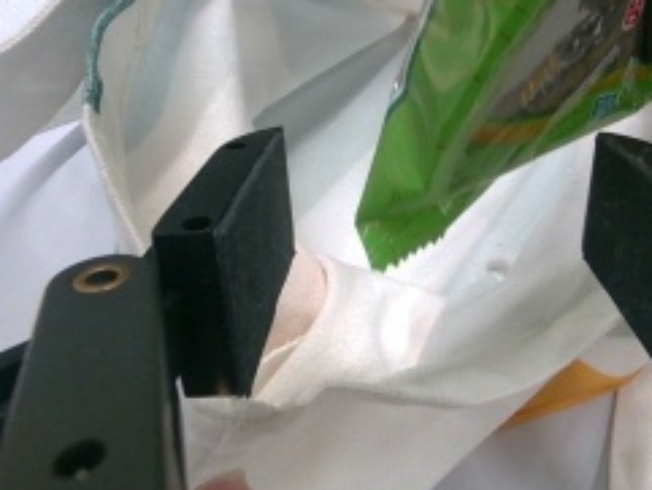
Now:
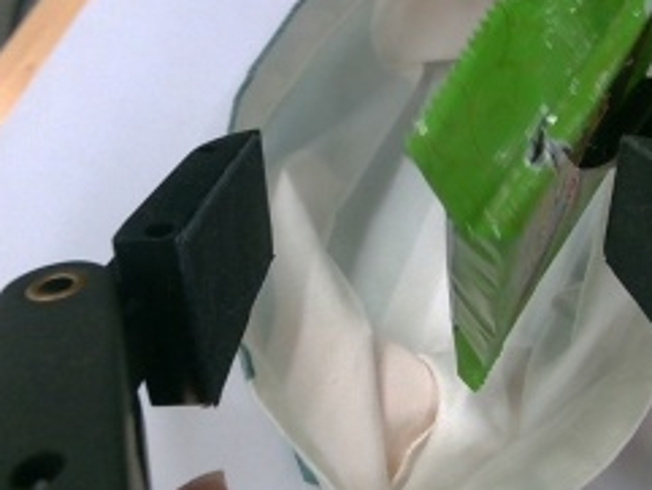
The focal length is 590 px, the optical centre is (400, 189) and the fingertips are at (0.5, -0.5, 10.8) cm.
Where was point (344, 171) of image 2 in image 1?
[293, 60]
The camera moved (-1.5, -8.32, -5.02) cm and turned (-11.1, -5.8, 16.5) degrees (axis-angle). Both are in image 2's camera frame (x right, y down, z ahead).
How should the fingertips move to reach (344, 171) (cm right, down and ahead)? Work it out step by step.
Match in image 1: (293, 60)
Lens distortion: small
Corrected for the turn = (293, 60) rotated by (11.1, 5.8, -16.5) degrees = (299, -32)
Parallax in y = -32 - 171 = -203 px
Pixels from centre = -32 - 189 = -221 px
Depth = (focal length * move down - pixels from centre * move ahead) / parallax = (590 * (-8.32) - (-221) * (-5.02)) / (-203) = (-4908.8 - 1109.42) / (-203) = -6018.22 / (-203) = 29.6 cm
Right of the camera = (x - centre x) * depth / focal length = (344 - 400) * 29.6 / 590 = -2.8 cm
Down from the camera = (y - centre y) * depth / focal length = (171 - 189) * 29.6 / 590 = -0.9 cm
From the fingertips = (right, down, depth) - fingertips = (-2.8, -0.9, 29.6) - (0.5, -0.5, 10.8) = (-3.3, -0.4, 18.8) cm
If I closed now, would that point be between the fingertips? no
